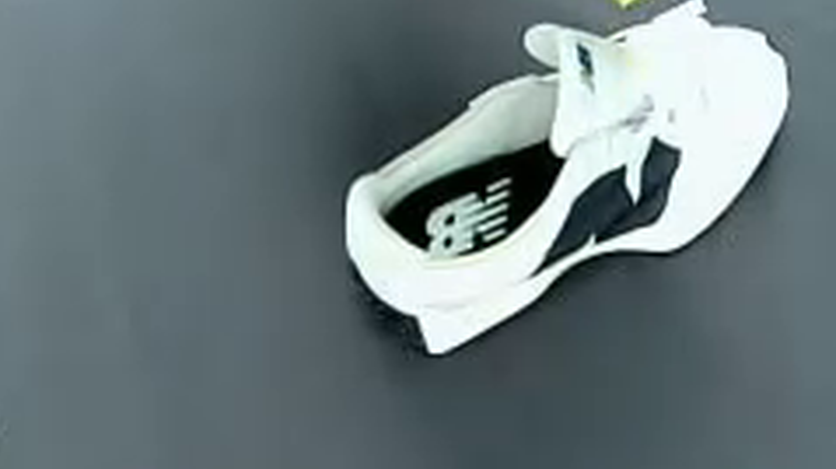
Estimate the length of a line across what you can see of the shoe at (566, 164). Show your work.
Actual size ≈ 12.5 cm
Opposite edges: (499, 86), (641, 251)
Size in pixels = √((641 - 499)² + (251 - 86)²) = 218 px
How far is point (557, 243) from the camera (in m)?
0.38
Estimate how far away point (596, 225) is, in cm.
38.6
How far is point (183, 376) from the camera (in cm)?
44.0
